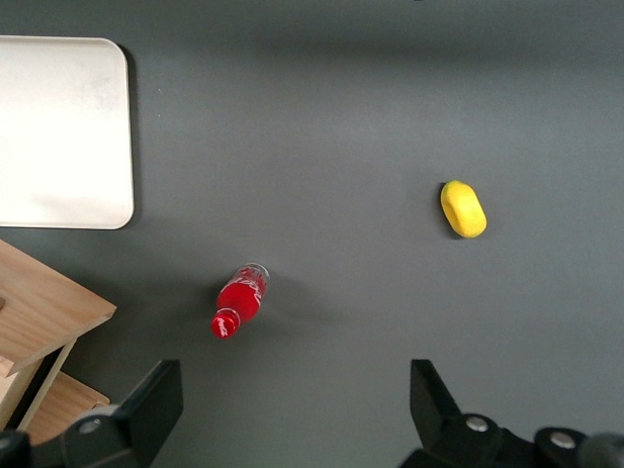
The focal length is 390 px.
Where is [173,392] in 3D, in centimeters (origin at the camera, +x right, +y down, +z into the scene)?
(-4.9, 5.6, 13.7)

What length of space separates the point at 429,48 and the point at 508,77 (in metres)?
0.12

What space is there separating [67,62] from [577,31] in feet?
2.40

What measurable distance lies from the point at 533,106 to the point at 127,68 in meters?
0.59

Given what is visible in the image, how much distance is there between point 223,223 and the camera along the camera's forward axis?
1.940 feet

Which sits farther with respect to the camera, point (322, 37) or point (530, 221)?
point (530, 221)

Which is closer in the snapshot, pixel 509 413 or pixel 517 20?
pixel 517 20

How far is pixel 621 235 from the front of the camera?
59.0cm

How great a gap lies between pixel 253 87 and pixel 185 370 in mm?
454

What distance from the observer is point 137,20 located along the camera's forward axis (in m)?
0.55

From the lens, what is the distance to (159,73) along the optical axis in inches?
21.97

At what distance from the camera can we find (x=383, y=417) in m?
0.64

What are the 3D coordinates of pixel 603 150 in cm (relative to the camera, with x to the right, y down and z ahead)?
(43.4, -12.5, 57.0)

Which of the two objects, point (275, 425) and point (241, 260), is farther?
point (275, 425)

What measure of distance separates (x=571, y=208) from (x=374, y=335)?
1.176 ft

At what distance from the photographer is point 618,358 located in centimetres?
62.1

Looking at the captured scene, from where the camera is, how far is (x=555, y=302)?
1.989 feet

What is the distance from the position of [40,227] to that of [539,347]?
804 mm

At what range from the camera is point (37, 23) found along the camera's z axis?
1.800ft

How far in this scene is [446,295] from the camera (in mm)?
606

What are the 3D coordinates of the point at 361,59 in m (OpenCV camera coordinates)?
(0.071, -0.250, 0.554)
